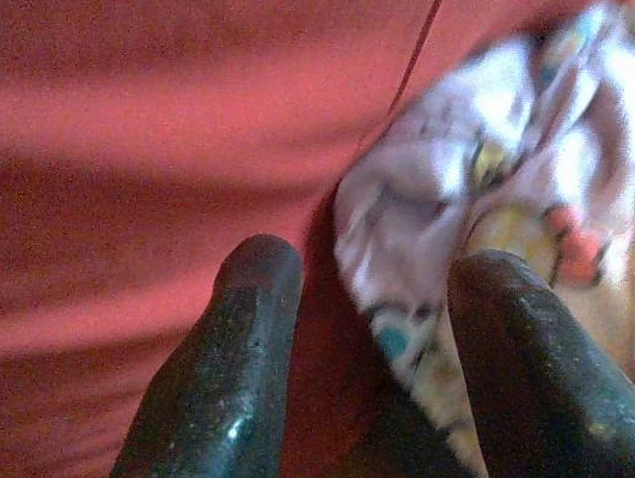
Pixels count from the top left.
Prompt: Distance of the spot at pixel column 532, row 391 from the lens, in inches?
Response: That's 2.5 in.

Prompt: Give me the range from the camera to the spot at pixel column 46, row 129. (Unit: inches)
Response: It's about 4.2 in away.

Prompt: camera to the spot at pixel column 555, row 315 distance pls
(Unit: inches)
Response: It's roughly 2.7 in from the lens.

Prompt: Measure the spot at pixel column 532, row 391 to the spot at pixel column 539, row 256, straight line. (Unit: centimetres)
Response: I'd say 25.5 cm.

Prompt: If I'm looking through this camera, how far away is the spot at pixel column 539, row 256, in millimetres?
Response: 292 mm or so.

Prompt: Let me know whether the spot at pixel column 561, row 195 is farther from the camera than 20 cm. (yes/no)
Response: Yes.

